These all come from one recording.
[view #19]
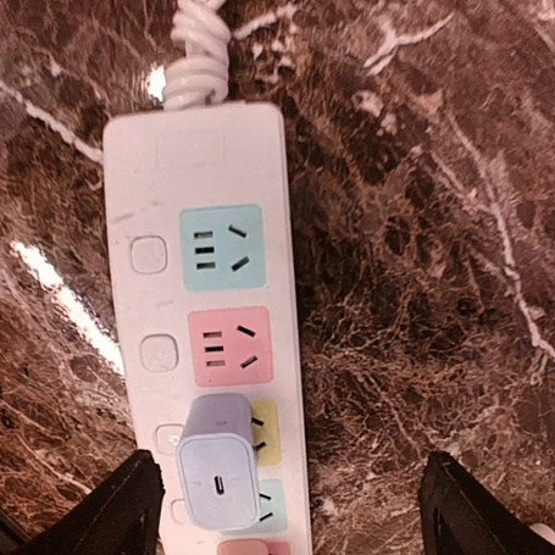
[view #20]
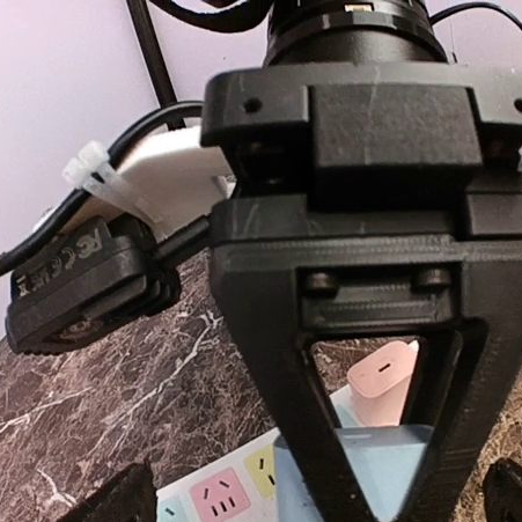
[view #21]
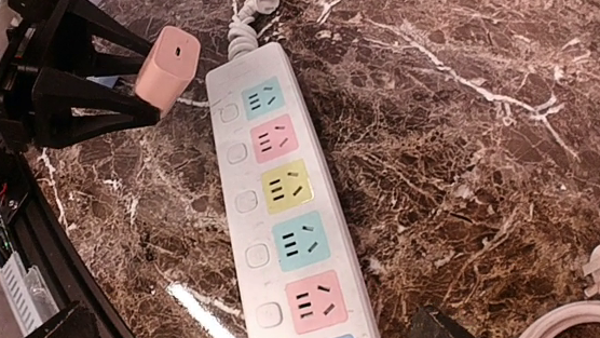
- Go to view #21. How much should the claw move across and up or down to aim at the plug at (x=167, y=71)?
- left 5.0 cm / up 3.5 cm
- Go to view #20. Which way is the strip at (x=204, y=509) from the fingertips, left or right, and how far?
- left 7.2 cm
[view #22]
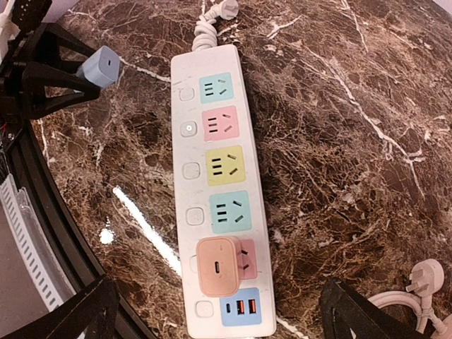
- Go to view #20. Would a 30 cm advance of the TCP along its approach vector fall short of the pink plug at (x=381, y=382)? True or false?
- false
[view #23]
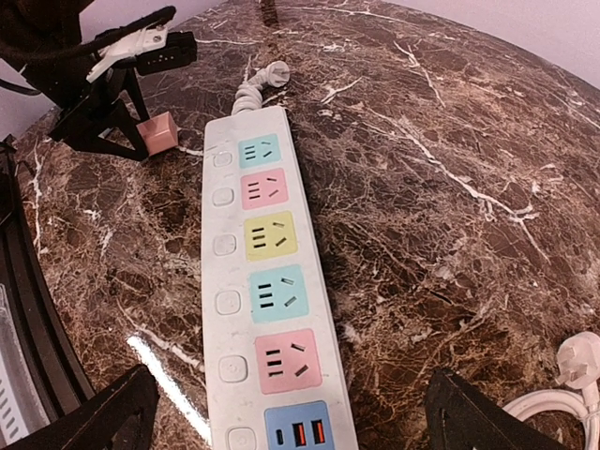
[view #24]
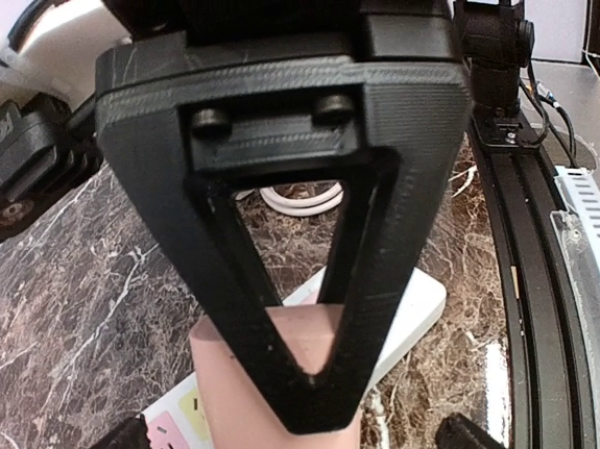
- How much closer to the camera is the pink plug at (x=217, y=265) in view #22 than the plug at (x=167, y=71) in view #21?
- 5.2 cm
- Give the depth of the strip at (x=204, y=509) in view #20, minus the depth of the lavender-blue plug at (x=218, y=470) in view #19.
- 7.9 cm
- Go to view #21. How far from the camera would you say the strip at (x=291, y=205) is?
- 24.8 cm
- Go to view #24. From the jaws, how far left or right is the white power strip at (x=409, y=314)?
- right 6.9 cm
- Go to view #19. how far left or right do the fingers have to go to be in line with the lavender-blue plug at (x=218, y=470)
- left 2.6 cm
